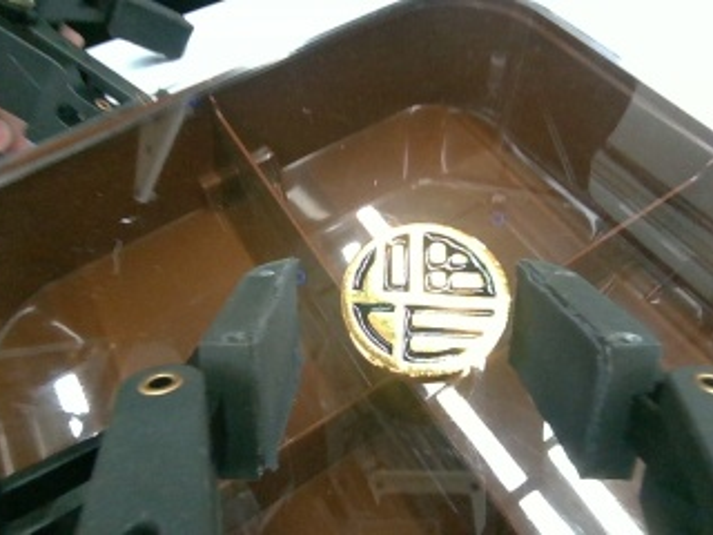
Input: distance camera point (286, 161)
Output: 22.1 centimetres
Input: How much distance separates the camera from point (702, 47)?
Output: 27.6 centimetres
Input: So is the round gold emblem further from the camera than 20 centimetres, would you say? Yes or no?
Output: No
